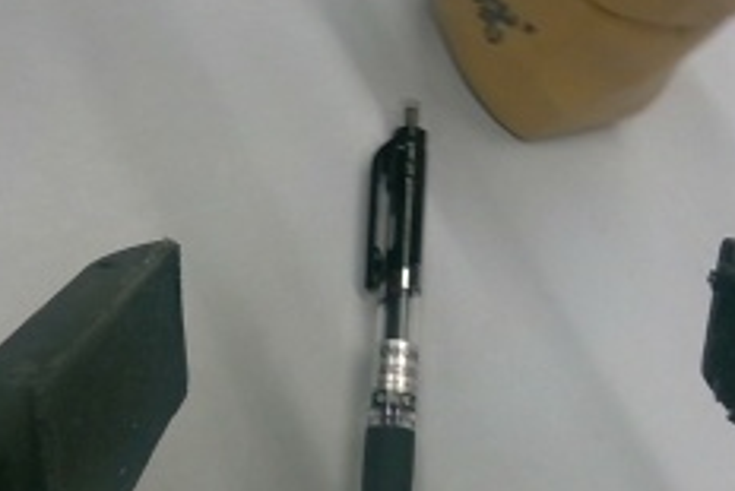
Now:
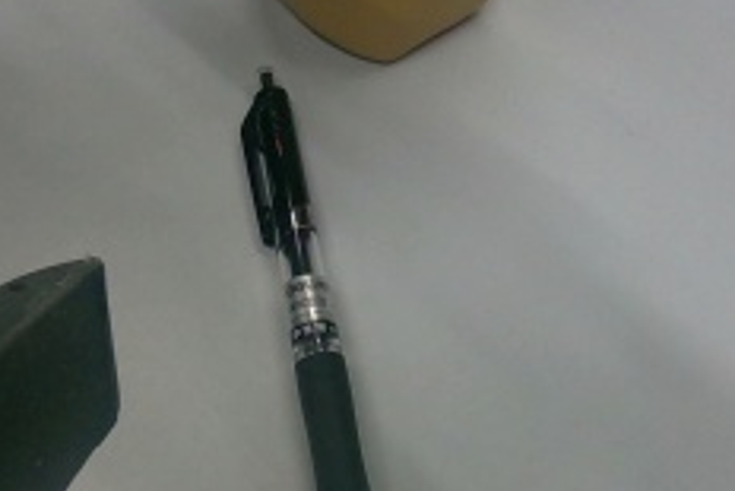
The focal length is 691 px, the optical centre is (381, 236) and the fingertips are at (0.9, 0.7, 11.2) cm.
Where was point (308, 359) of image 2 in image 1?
[383, 428]
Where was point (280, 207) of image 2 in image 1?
[394, 258]
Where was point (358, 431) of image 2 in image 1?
out of view
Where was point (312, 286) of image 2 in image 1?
[405, 355]
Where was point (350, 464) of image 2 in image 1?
out of view
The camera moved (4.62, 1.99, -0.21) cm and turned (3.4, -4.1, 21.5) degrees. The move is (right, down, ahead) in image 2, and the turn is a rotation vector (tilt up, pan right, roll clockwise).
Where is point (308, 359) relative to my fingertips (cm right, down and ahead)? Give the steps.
Same point in image 1: (383, 428)
Lens distortion: small
With the camera's turn undone = (383, 428) rotated by (-3.4, 4.1, -21.5) degrees = (512, 450)
Shift in x = 512 - 308 = 204 px
Pixels from centre = 512 - 381 = 131 px
Depth = (focal length * move right - pixels from centre * move ahead) / shift = (691 * 4.62 - 131 * (-0.21)) / 204 = (3192.42 - (-27.51)) / 204 = 3219.93 / 204 = 15.8 cm
Right of the camera = (x - centre x) * depth / focal length = (308 - 381) * 15.8 / 691 = -1.7 cm
Down from the camera = (y - centre y) * depth / focal length = (359 - 236) * 15.8 / 691 = 2.8 cm
Offset = (right, down, depth) - fingertips = (-1.7, 2.8, 15.8) - (0.9, 0.7, 11.2) = (-2.6, 2.1, 4.6) cm
If I closed now, would that point be between the fingertips? no
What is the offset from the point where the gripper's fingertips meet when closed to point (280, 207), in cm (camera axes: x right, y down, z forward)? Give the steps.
Same point in image 1: (394, 258)
Lens distortion: small
With the camera's turn undone = (394, 258) rotated by (-3.4, 4.1, -21.5) degrees = (457, 283)
Shift in x = 457 - 280 = 177 px
Pixels from centre = 457 - 381 = 76 px
Depth = (focal length * move right - pixels from centre * move ahead) / shift = (691 * 4.62 - 76 * (-0.21)) / 177 = (3192.42 - (-15.96)) / 177 = 3208.38 / 177 = 18.1 cm
Right of the camera = (x - centre x) * depth / focal length = (280 - 381) * 18.1 / 691 = -2.6 cm
Down from the camera = (y - centre y) * depth / focal length = (207 - 236) * 18.1 / 691 = -0.8 cm
Offset = (right, down, depth) - fingertips = (-2.6, -0.8, 18.1) - (0.9, 0.7, 11.2) = (-3.5, -1.5, 6.9) cm
If I closed now, would that point be between the fingertips? no
